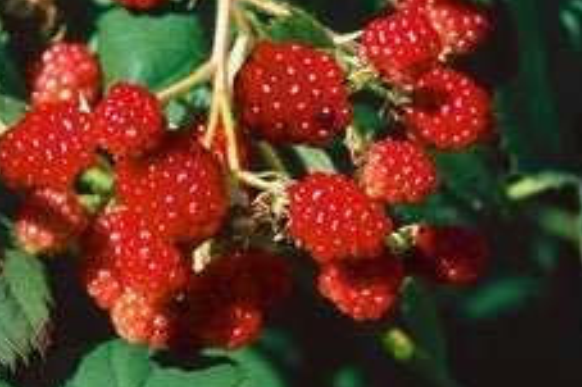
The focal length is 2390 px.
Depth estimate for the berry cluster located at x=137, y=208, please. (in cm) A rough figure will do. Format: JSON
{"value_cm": 33}
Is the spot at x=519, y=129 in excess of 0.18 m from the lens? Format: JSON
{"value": true}
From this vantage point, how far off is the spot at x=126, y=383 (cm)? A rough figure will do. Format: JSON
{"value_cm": 37}
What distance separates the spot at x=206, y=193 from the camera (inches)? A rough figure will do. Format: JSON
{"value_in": 13}
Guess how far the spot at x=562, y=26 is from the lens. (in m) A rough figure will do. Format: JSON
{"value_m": 0.44}
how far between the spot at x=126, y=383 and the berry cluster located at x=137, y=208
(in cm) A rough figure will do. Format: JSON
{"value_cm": 5}
